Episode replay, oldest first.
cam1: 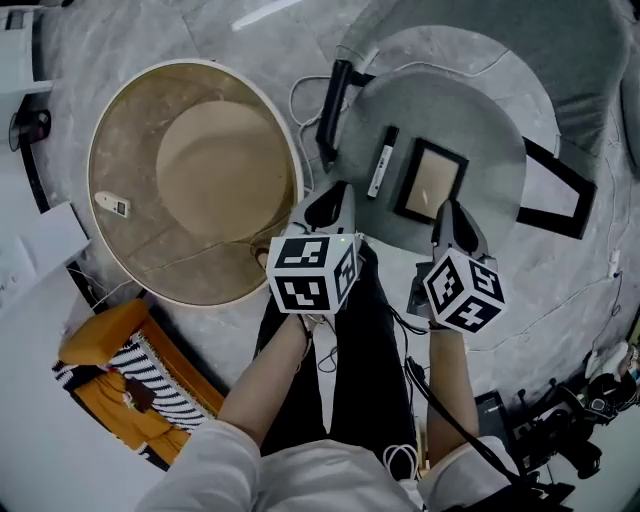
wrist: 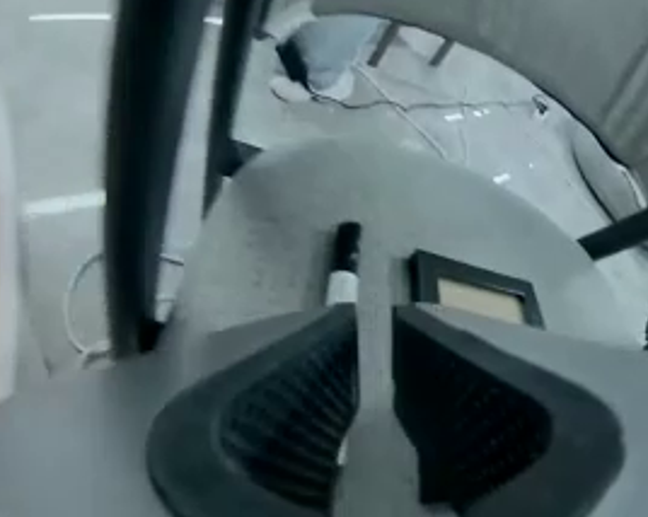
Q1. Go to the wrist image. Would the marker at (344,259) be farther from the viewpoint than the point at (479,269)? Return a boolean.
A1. false

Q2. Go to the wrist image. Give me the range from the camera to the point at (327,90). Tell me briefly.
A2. Looks like 97.5 cm.

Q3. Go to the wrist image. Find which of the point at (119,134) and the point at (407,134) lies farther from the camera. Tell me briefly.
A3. The point at (407,134) is further.

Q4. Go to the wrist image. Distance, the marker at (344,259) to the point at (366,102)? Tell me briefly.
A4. Close to 99.6 cm.

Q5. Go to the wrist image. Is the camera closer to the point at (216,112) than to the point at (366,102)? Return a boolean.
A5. true

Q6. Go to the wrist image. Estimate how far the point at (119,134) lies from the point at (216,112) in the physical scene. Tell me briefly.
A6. 15.5 cm

